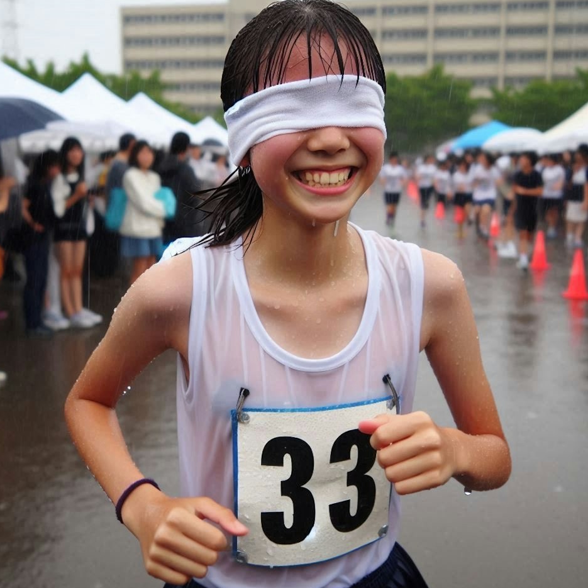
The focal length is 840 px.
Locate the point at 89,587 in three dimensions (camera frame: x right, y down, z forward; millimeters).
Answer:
(-872, 1251, 3581)

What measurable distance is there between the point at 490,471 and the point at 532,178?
41.3 ft

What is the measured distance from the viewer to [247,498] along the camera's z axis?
160 cm

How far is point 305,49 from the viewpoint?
1476 millimetres

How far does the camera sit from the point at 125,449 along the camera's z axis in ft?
5.43

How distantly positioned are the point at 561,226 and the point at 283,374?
21.6 meters

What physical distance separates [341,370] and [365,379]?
57 mm

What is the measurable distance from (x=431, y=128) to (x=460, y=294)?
72.8 m

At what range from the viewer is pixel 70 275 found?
8.72 m

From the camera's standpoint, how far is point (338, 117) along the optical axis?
1464 mm

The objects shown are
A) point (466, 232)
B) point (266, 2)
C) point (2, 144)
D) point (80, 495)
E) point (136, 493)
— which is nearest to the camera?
point (136, 493)

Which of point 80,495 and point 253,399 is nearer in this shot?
point 253,399

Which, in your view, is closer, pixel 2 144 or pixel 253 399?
pixel 253 399

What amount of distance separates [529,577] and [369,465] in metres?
2.31

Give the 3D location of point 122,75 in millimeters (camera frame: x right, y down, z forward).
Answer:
(-14905, -19014, 72974)

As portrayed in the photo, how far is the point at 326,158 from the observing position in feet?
4.87

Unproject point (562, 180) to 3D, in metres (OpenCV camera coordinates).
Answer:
(5.36, -2.26, 16.81)

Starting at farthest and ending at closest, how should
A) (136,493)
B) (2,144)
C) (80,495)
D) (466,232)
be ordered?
(466,232) > (2,144) > (80,495) > (136,493)

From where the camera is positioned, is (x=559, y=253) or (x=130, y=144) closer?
(x=130, y=144)

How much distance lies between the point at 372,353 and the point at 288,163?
1.33 feet

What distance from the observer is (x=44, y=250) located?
8.49 metres

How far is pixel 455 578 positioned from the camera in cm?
364

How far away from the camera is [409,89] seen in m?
67.2
